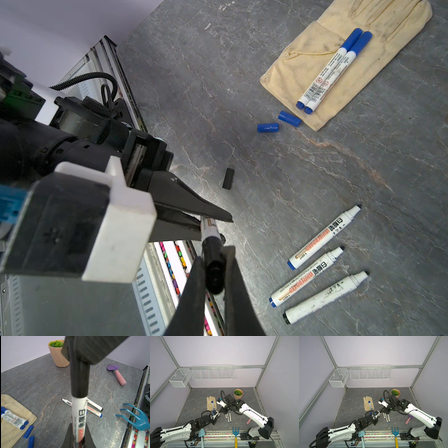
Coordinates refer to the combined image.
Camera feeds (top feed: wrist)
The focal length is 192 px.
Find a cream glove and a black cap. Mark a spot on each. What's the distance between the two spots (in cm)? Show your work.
Cream glove: pixel (380, 20), depth ≈ 29.1 cm
Black cap: pixel (214, 272), depth ≈ 8.4 cm
Difference in the image plane ≈ 35.2 cm
Depth difference = 29.1 − 8.4 = 20.7 cm
Straight-line distance = √(difference in the image plane² + depth difference²) = √(35.2² + 20.7²) = 40.8 cm
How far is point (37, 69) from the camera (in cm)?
54.5
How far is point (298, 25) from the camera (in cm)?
34.7
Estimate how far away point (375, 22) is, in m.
0.29
